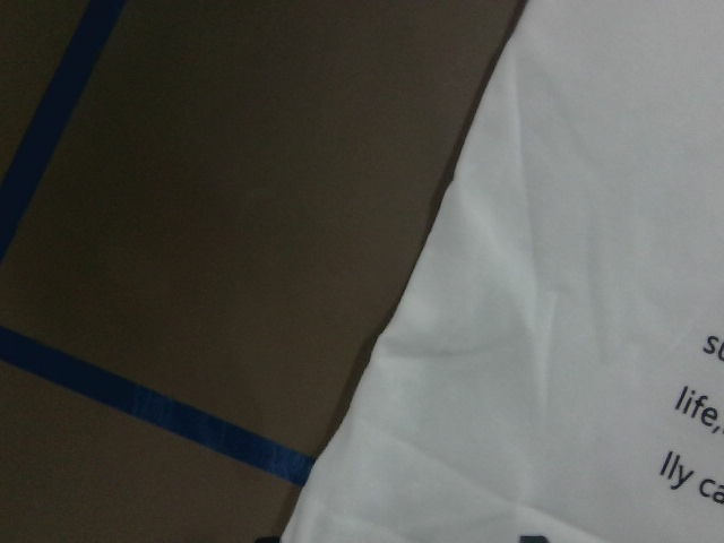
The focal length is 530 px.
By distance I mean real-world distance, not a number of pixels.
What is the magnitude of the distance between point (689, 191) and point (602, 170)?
0.03 m

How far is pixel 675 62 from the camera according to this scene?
0.622 ft

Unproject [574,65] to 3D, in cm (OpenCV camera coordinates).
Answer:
(7.5, -7.4, 18.6)

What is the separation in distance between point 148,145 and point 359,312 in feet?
0.29

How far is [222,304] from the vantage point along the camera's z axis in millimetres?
176

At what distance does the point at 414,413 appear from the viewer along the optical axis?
0.599 ft

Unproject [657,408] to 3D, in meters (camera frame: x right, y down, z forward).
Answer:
(0.107, 0.049, 0.190)

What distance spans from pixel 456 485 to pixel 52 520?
0.14 metres

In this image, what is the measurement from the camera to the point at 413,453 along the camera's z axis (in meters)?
0.18

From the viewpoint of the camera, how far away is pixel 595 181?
18.7cm

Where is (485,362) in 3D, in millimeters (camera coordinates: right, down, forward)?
(43, 31, 184)

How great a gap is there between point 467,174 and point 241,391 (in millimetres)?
107

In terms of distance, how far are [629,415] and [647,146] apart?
0.10 m

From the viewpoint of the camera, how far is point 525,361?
0.18 meters

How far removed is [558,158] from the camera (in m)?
0.19

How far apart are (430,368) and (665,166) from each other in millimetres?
112

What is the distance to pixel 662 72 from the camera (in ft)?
0.62

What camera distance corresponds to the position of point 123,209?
17.3 centimetres
